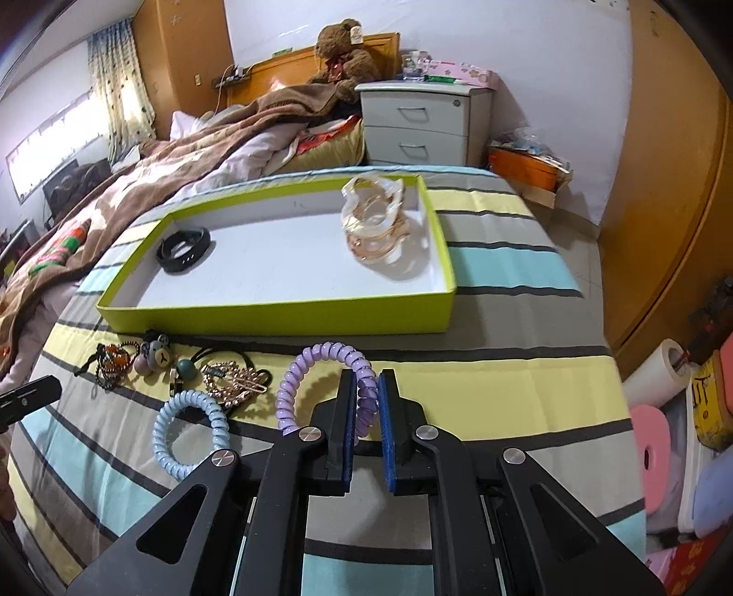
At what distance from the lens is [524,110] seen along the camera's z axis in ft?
2.75

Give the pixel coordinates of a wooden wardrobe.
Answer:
(664, 184)

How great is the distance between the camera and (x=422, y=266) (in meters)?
0.20

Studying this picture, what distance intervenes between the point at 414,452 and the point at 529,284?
0.16 meters

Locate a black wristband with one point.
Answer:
(183,250)

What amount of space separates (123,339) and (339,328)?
0.20m

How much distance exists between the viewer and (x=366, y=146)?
941 mm

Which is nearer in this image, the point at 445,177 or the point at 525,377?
the point at 525,377

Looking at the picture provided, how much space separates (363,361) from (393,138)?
0.97m

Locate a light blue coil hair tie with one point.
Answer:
(190, 431)

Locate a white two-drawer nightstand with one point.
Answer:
[422, 124]

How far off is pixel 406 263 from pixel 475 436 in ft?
0.41

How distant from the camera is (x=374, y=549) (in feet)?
0.29

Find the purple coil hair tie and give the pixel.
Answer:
(321, 367)

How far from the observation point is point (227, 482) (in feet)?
0.17

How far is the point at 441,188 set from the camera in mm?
281

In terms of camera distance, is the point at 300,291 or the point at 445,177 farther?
the point at 445,177

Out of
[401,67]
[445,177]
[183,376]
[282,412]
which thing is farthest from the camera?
[401,67]

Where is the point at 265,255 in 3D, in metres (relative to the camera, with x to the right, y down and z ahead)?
(-0.082, -0.044, 0.222)

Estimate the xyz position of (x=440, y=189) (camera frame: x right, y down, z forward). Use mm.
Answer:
(82, -129, 280)

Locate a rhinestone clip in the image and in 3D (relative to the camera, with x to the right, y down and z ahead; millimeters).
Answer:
(234, 381), at (-74, 41, 144)

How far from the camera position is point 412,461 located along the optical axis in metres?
0.07

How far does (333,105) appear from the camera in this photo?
89.6 centimetres
